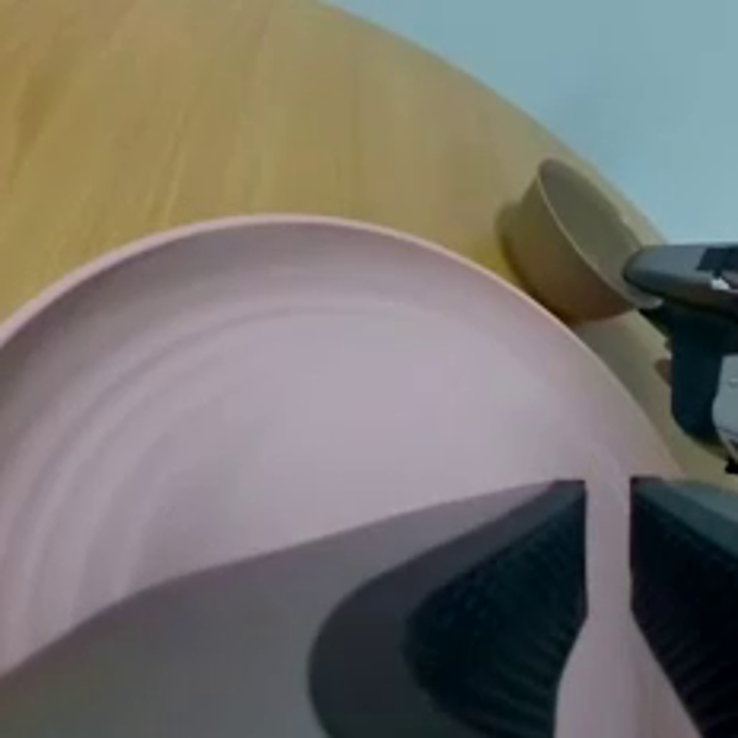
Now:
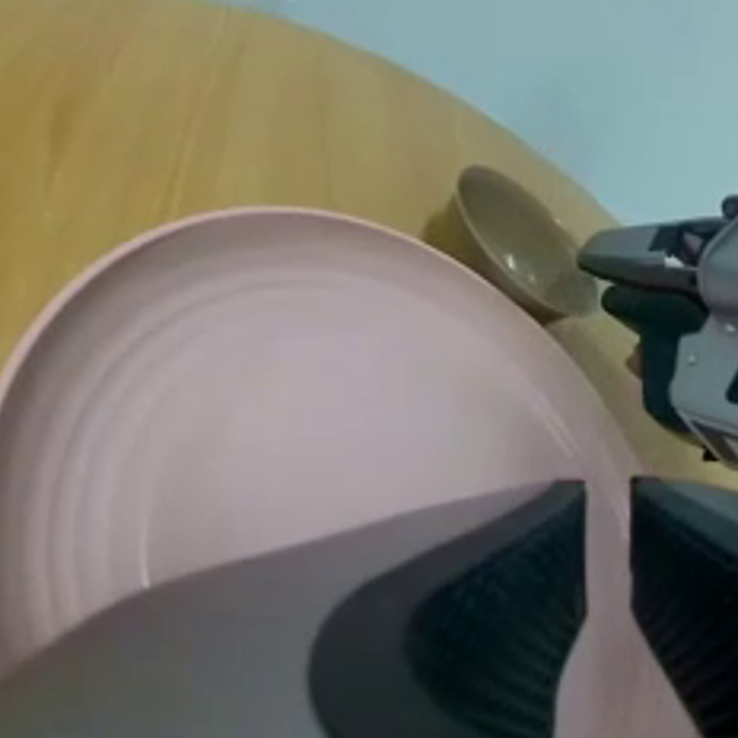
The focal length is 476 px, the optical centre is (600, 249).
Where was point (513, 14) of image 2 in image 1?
[550, 11]
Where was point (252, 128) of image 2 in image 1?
[269, 120]
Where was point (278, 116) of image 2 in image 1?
[300, 106]
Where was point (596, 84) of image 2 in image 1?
[632, 86]
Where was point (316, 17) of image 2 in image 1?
[347, 7]
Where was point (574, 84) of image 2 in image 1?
[609, 85]
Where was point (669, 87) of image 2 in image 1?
[707, 93]
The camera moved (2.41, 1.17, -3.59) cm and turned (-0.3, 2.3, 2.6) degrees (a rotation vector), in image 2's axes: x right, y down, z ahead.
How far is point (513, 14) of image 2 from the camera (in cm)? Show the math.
Same point in image 1: (550, 11)
Lens distortion: too large to triangulate
Depth by eye ≈ 109.4 cm
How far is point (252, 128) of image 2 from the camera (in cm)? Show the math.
Same point in image 1: (269, 120)
Lens distortion: too large to triangulate
Depth by eye ≈ 22.4 cm
